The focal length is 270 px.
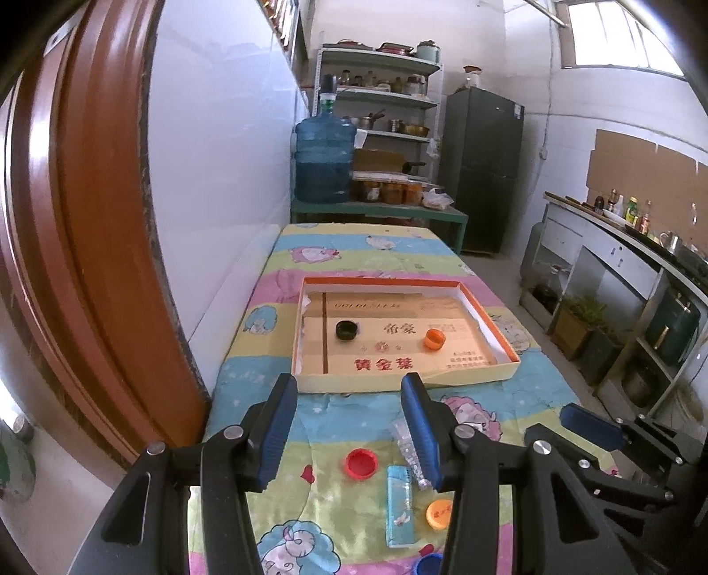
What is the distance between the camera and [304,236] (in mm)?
753

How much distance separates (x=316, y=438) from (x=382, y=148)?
2386mm

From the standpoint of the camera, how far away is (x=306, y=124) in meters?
0.912

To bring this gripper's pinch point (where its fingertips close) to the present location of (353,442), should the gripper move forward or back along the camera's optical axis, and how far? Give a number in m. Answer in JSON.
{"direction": "forward", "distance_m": 0.120}

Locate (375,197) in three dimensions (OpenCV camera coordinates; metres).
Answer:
(0.110, -0.502, 1.147)

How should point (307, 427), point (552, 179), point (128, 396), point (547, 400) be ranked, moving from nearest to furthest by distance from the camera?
point (128, 396) → point (307, 427) → point (547, 400) → point (552, 179)

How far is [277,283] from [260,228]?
146 millimetres

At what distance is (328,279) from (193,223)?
266mm

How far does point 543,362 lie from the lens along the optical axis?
14.12 inches

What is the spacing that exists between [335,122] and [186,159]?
0.956 meters

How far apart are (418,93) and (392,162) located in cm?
140.0

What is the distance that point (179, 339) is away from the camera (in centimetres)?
22.6

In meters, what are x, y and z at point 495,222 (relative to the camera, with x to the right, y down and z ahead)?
(1.294, -0.776, 2.089)

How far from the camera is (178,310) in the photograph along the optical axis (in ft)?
0.733

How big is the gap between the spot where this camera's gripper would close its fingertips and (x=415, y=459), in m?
0.150

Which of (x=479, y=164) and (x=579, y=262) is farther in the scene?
(x=479, y=164)

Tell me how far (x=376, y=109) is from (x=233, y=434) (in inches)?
100.47

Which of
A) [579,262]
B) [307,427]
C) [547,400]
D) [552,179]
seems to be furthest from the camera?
[552,179]

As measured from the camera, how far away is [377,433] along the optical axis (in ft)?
0.855

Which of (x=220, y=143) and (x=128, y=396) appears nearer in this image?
(x=128, y=396)

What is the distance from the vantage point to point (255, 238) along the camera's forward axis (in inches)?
19.95

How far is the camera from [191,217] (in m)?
0.238

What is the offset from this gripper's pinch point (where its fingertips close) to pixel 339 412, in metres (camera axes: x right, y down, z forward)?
(-0.012, 0.077, 0.150)

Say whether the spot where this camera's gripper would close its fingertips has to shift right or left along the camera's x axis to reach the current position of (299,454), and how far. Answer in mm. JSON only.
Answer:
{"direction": "left", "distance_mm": 49}

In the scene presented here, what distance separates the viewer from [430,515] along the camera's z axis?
17.7 cm

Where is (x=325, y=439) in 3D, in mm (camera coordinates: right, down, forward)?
(-26, 131, 250)

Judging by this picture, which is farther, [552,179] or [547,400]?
[552,179]
